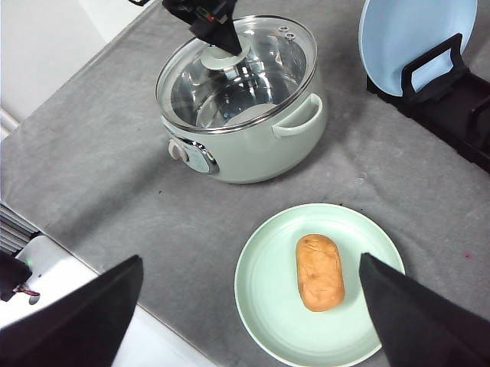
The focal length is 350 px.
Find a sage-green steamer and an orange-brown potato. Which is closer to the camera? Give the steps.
Sage-green steamer: pixel (253, 153), depth ≈ 45.5 cm
Orange-brown potato: pixel (318, 271), depth ≈ 39.0 cm
Depths: 39.0 < 45.5
Closer to the camera: orange-brown potato
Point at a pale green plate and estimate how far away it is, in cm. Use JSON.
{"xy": [269, 306], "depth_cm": 42.3}
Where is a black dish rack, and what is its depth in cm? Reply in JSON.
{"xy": [460, 122], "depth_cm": 49.1}
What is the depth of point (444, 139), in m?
0.490
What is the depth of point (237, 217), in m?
0.514
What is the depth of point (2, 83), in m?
1.324
